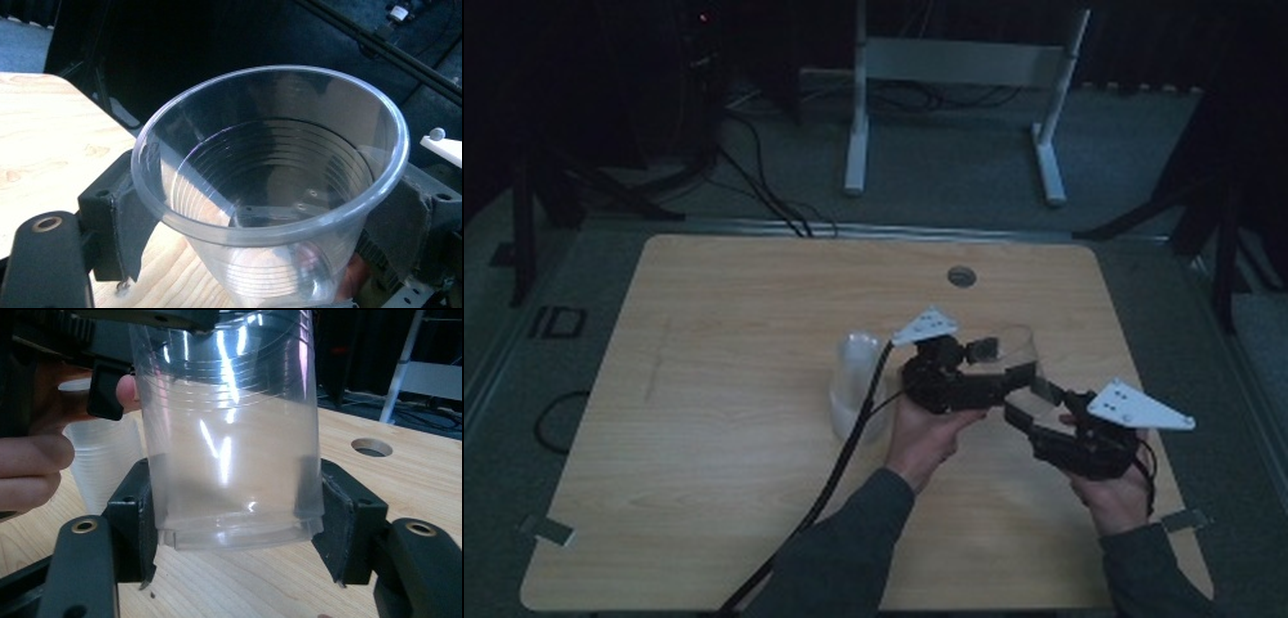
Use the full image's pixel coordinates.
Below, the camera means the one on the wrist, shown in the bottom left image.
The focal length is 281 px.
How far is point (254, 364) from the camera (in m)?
0.073
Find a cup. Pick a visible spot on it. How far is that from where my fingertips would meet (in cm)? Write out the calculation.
Where the fingertips would meet: at (227, 485), depth ≈ 11.2 cm
Cup: at (229, 432), depth ≈ 7.5 cm
Ahead = object depth − fingertip depth = 7.5 − 11.2 = -3.7 cm
Right of the fingertips ≈ -0.2 cm
Down from the fingertips ≈ -1.7 cm
Straight-line distance = √(ahead² + right² + down²) = √((-3.7)² + (-0.2)² + (-1.7)²) = 4.1 cm
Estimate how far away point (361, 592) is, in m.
0.211
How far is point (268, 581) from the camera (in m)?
0.224
